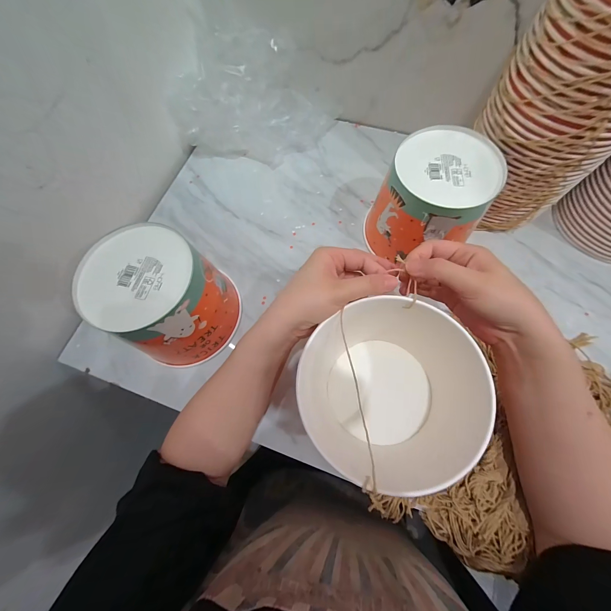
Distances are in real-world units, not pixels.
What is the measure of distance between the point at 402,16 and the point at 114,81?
41.9 centimetres

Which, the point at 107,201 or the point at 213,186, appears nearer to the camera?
the point at 107,201

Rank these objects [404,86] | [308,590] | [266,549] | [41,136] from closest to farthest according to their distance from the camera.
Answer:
[308,590]
[266,549]
[41,136]
[404,86]

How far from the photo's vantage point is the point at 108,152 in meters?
0.397

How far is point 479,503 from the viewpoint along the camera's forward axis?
300mm

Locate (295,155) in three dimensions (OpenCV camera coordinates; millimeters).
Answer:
(-19, -285, 513)

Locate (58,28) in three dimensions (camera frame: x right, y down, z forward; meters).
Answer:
(-0.283, -0.317, 0.309)

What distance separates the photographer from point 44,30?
0.298m

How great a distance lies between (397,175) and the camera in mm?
325

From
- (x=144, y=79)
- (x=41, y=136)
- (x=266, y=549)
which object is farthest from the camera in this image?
(x=144, y=79)

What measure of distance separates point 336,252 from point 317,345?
3.86 inches

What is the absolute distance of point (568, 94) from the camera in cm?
27.3

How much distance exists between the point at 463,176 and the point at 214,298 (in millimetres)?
341

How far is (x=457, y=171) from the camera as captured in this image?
1.094ft

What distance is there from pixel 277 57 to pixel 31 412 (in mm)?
685

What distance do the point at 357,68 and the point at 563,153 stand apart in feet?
1.132

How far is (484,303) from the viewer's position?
238 millimetres

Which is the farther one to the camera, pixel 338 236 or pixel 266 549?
pixel 338 236

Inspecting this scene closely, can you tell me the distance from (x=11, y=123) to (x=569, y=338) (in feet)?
2.385

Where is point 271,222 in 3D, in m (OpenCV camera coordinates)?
(-0.059, -0.143, 0.466)

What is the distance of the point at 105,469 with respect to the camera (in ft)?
1.931

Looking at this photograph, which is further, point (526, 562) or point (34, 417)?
point (34, 417)

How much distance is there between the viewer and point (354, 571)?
0.240m
